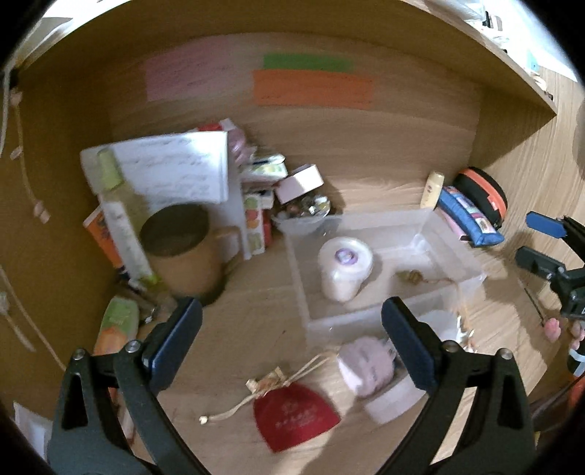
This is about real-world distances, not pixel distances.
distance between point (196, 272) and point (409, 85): 45.5 centimetres
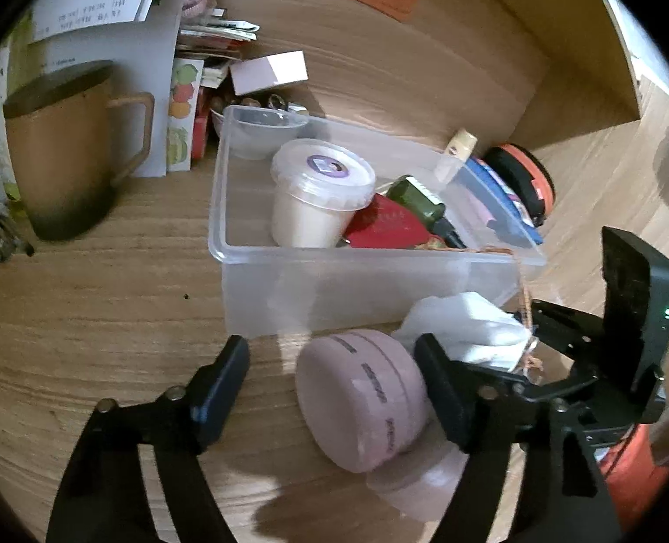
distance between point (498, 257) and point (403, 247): 7.8 centimetres
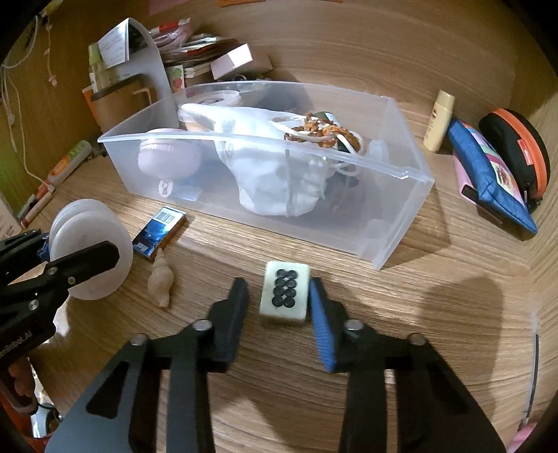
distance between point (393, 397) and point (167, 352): 11.4 centimetres
